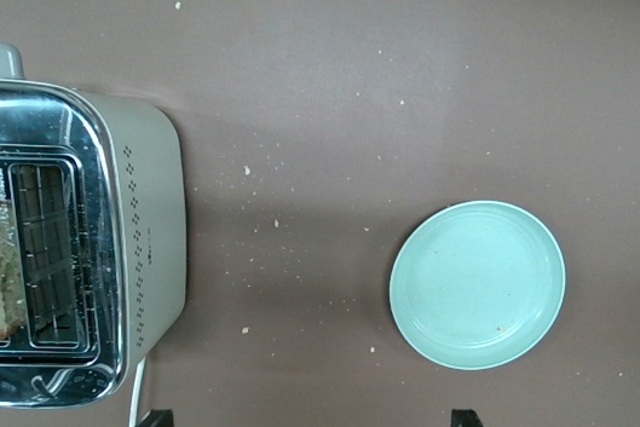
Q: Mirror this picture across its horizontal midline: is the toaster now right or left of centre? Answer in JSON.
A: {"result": "left"}
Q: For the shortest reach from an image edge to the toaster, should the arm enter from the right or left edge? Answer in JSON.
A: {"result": "left"}
